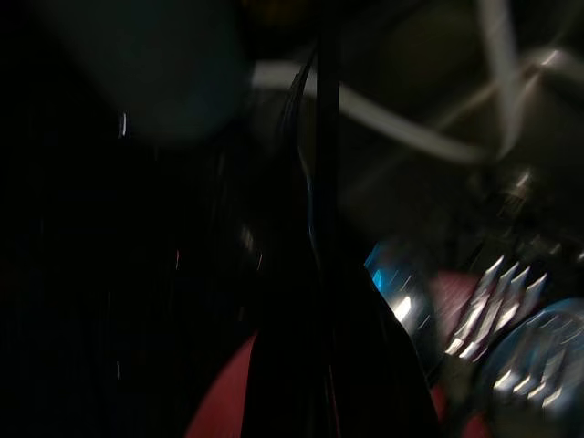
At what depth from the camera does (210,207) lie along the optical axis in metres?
0.238

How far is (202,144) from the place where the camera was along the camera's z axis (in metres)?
0.270

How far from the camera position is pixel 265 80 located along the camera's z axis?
0.301 m

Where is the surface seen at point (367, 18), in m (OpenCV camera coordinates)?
(0.070, -0.192, 0.355)

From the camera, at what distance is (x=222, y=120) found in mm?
277

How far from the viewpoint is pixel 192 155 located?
26.6 cm

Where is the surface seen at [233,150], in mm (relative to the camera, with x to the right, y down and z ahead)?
(-44, -48, 264)

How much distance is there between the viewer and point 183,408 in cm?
17.7

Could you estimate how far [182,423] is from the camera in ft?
0.566

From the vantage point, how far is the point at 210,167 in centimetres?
25.7

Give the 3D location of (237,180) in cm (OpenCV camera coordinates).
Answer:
(-3.8, -2.5, 24.8)

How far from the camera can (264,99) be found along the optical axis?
291 mm
